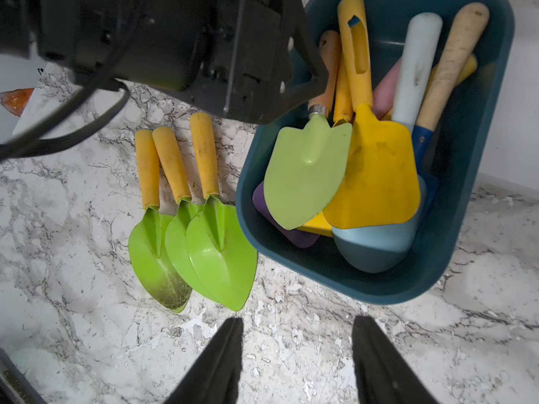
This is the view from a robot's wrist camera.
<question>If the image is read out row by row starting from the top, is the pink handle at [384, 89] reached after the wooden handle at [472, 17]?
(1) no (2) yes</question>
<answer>(2)</answer>
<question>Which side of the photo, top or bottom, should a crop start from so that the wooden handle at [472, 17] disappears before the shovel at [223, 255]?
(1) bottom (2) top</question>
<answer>(2)</answer>
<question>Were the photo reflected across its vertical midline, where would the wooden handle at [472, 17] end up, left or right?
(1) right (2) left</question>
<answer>(2)</answer>
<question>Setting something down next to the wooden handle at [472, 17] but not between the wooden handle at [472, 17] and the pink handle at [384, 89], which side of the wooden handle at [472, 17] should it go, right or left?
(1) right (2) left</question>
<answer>(1)</answer>
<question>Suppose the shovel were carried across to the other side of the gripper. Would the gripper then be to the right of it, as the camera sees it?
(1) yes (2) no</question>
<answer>(2)</answer>
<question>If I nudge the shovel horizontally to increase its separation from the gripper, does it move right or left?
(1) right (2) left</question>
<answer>(2)</answer>
